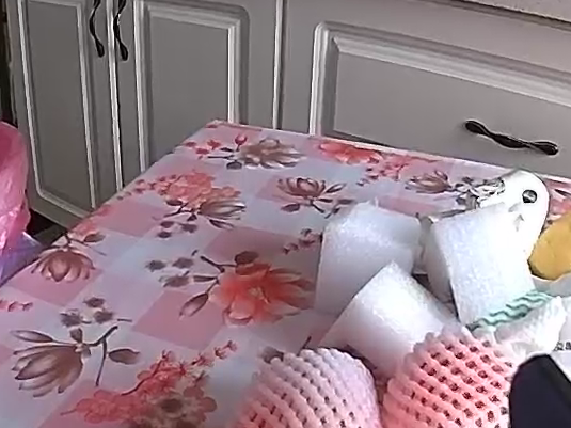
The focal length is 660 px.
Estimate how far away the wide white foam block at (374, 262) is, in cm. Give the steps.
Physical span ~ 6.1 cm
Endpoints: (321, 252), (411, 269)
Span in the image = sqrt((411 - 321)**2 + (269 - 252)**2) = 92 px
Depth = focal length * physical span / span in the image = 660 * 6.1 / 92 = 43.8 cm
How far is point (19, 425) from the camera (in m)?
0.36
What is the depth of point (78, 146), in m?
1.41
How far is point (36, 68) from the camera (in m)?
1.41
